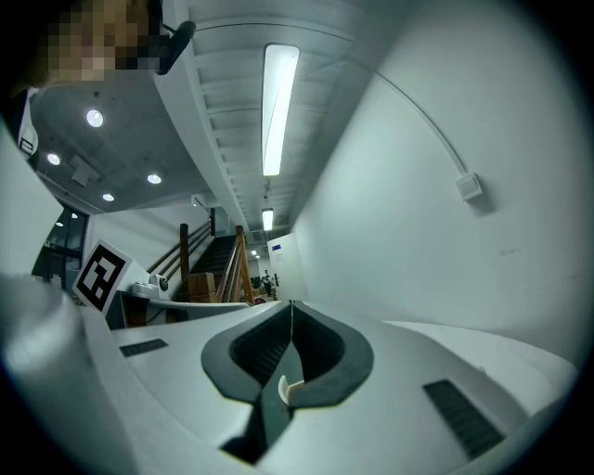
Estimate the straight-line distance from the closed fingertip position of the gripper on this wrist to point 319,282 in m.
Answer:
2.121

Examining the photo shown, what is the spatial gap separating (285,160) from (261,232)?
2538 mm

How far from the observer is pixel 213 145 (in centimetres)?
114.9

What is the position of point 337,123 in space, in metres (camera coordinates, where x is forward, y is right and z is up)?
(1.058, 0.387, 0.995)

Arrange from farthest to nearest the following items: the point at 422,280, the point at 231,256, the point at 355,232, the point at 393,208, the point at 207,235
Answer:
the point at 207,235 > the point at 231,256 > the point at 355,232 > the point at 393,208 > the point at 422,280

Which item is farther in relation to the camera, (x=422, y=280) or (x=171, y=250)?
(x=171, y=250)

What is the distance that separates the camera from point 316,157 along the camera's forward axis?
5.150 ft

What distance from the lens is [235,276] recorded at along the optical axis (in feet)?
6.504

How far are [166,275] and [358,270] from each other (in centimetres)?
311.5

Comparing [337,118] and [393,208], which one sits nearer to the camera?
[393,208]

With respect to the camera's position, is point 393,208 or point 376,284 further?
point 376,284

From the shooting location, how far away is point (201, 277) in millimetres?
888

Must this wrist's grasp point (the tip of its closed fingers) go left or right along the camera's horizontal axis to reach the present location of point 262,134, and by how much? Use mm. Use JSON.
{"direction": "left", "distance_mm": 258}

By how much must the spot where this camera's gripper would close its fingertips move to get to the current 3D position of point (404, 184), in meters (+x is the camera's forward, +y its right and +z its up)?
(0.517, 0.597, 0.319)

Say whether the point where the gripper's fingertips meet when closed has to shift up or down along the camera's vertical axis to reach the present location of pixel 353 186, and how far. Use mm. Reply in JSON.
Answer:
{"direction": "up", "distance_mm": 429}

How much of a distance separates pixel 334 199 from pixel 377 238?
0.639 metres

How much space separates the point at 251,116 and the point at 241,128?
0.162 meters

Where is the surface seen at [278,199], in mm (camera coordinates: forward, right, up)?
(2732, -314, 663)

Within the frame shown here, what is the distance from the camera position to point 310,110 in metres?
1.137

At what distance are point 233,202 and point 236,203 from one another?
108 millimetres

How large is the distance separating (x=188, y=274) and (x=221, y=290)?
6.826 ft

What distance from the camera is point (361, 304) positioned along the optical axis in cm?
111.2

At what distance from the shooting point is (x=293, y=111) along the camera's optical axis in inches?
43.98

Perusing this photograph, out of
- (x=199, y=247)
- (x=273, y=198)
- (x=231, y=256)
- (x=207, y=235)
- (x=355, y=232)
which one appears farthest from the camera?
(x=207, y=235)

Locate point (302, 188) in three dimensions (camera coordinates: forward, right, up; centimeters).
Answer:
(227.9, 12.2, 74.4)

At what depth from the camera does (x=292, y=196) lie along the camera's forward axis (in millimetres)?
2719

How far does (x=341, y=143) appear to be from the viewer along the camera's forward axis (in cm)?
108.2
